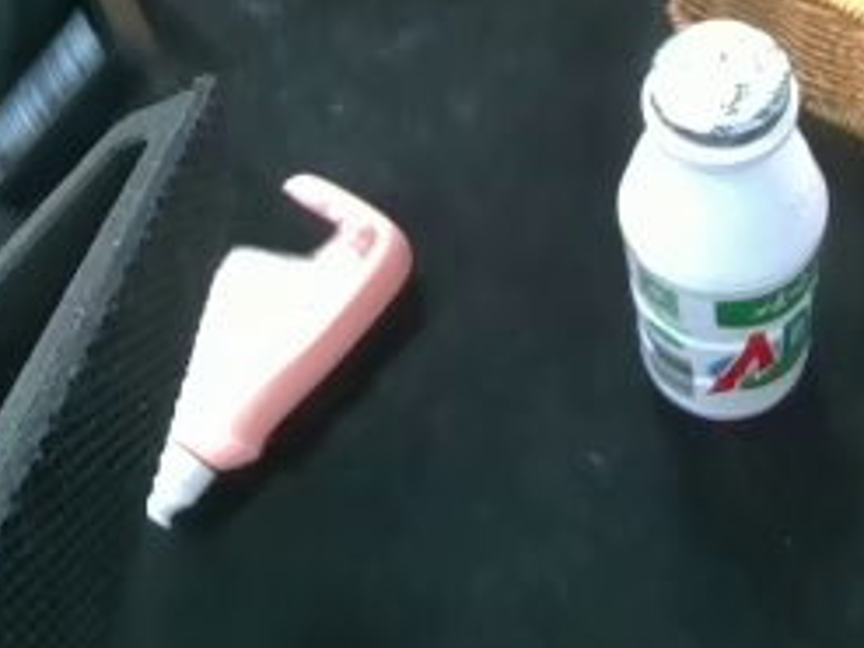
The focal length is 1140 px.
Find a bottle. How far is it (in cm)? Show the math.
Location: (725, 197)
Endpoints: (620, 220), (823, 220)
Size in the image = 823 − 620 = 203 px
Actual size ≈ 4.9 cm
Distance from the camera = focal length × actual size ÷ size in the image = 1140 × 4.9 ÷ 203 = 27.5 cm
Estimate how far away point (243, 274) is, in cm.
37.1
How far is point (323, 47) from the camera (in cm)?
44.8
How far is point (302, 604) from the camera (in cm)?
34.1
